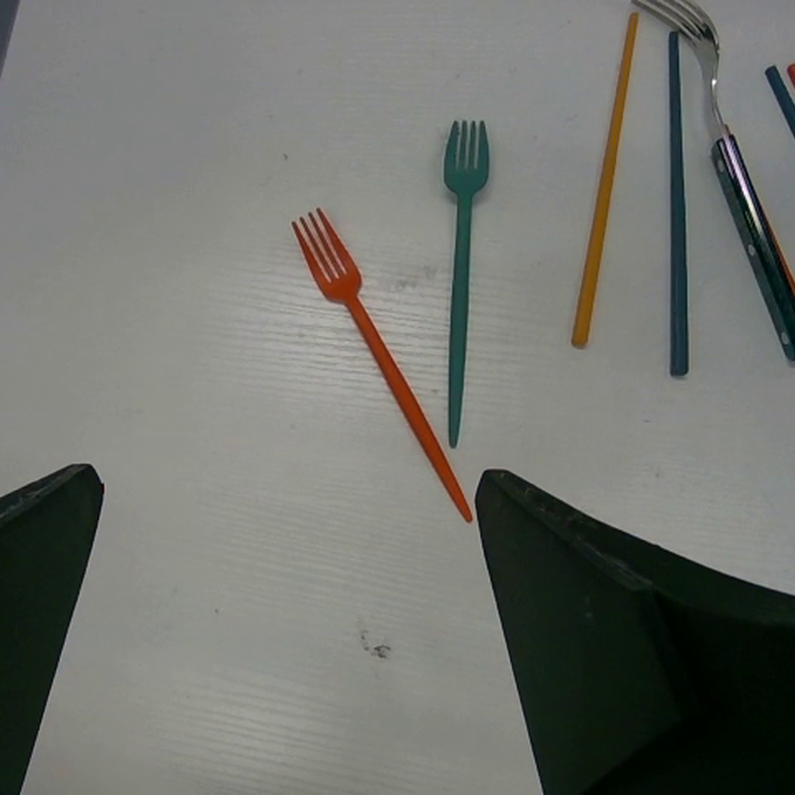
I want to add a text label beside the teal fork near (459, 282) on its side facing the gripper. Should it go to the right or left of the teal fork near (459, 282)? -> Left.
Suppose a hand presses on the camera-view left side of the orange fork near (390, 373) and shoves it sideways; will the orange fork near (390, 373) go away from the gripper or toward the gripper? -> Away from the gripper.
